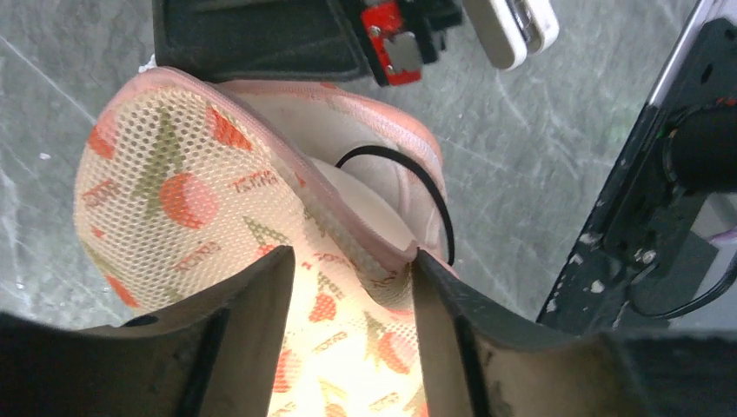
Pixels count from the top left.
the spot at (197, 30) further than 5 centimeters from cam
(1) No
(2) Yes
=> (2)
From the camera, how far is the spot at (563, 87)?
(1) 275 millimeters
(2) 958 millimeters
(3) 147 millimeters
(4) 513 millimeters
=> (1)
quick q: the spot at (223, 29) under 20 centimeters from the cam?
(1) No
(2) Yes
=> (2)
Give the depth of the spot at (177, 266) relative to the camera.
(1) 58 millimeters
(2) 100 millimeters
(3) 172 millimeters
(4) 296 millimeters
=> (3)
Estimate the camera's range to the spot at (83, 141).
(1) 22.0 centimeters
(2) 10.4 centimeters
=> (1)
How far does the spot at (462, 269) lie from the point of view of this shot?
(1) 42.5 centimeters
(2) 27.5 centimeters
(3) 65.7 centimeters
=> (2)
